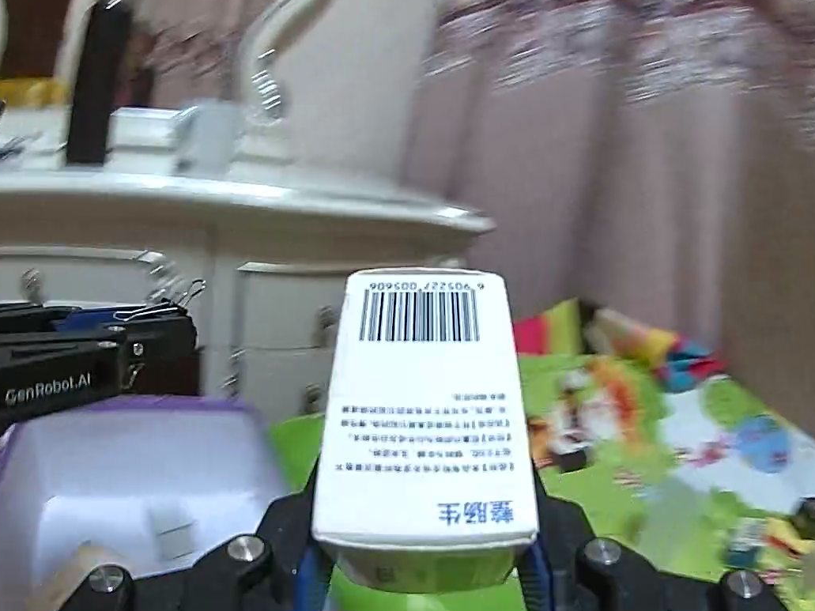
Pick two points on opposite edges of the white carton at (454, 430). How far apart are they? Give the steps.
True size ≈ 3.8 cm
Edges: (325, 430), (526, 430)
Size in the image = 526 - 325 = 201 px
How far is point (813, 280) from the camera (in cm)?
47.3
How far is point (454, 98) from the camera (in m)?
0.884
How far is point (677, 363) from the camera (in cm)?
62.9
